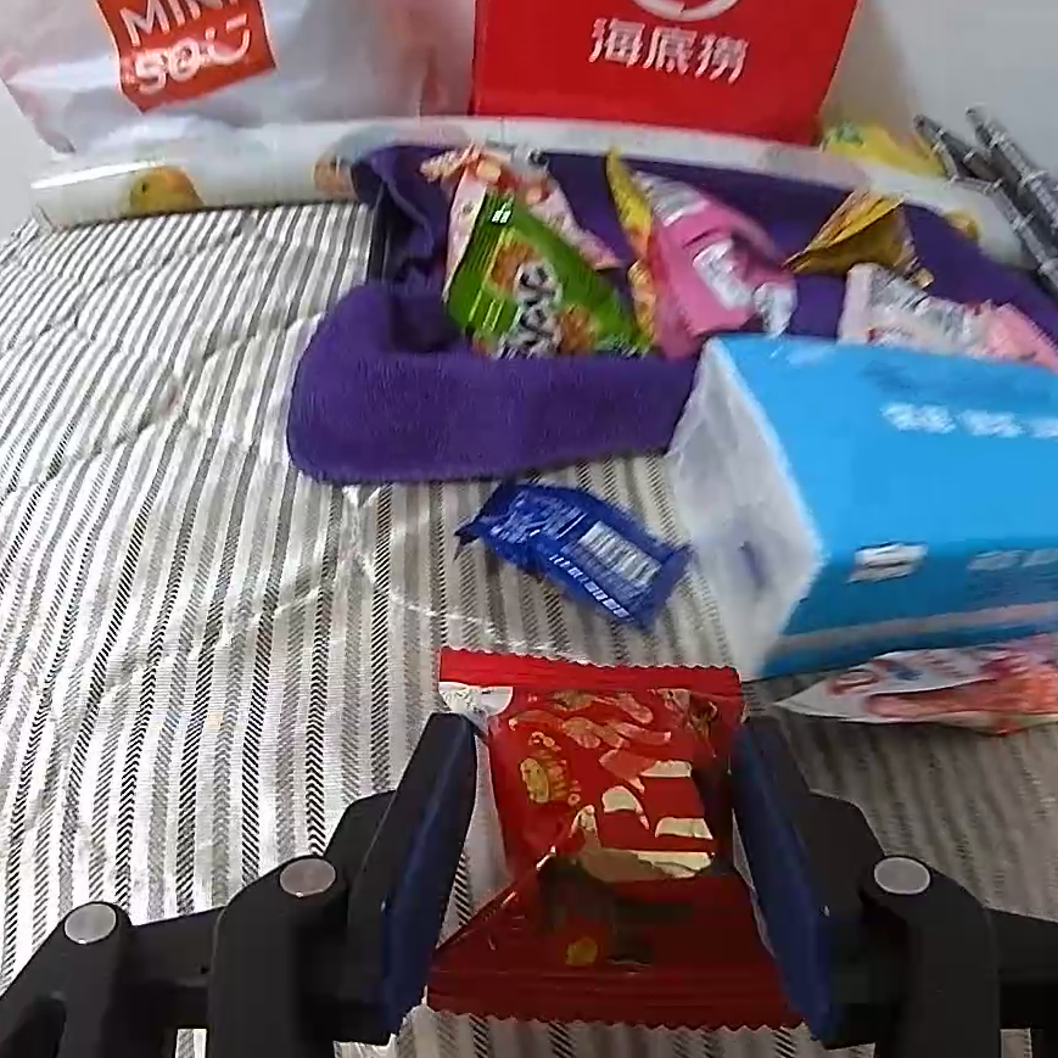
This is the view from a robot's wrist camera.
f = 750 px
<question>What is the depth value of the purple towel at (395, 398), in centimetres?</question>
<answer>21.0 centimetres</answer>
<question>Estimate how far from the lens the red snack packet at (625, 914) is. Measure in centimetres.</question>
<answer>10.0 centimetres</answer>
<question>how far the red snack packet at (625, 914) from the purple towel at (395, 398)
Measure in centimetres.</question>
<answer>16.0 centimetres</answer>
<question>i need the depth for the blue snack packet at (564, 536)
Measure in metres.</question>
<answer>0.196 metres</answer>
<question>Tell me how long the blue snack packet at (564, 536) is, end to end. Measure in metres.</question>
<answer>0.058 metres</answer>
